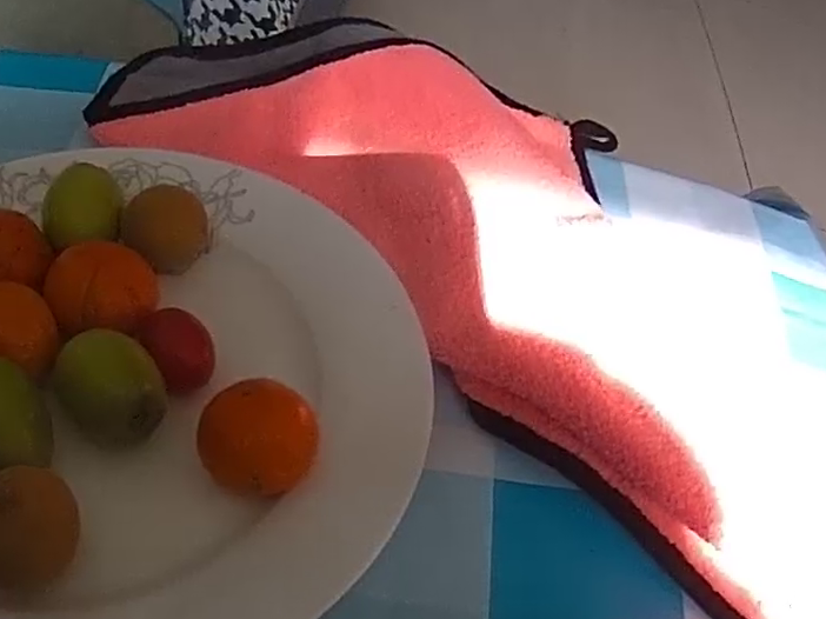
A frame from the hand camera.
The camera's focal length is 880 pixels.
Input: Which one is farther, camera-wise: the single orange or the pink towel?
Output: the pink towel
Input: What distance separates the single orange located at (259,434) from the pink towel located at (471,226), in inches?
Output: ~4 inches
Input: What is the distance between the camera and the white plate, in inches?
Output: ~11 inches
